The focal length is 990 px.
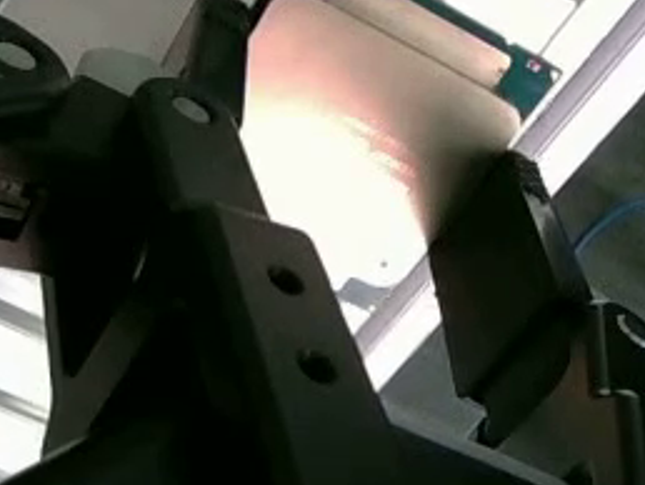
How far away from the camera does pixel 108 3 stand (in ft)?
0.914

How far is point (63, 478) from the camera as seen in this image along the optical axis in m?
0.070

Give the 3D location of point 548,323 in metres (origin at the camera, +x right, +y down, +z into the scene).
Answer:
(0.029, 0.010, 0.130)

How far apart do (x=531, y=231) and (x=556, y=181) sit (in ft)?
0.632

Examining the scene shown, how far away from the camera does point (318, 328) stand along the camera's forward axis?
85mm

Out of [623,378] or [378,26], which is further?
[378,26]

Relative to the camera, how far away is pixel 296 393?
7.7 centimetres

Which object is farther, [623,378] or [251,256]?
[623,378]

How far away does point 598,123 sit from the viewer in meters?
0.314

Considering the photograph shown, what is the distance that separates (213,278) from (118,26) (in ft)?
0.704

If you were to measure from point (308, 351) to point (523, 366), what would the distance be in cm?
5.5

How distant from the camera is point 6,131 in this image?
0.331ft

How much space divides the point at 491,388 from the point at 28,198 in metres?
0.066

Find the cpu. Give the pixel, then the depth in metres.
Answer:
(371, 98), 0.148 metres

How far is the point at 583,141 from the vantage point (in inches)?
12.50

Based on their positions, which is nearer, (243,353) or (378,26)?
(243,353)

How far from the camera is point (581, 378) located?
114 millimetres

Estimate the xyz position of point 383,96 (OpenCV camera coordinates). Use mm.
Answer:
(9, -22, 148)
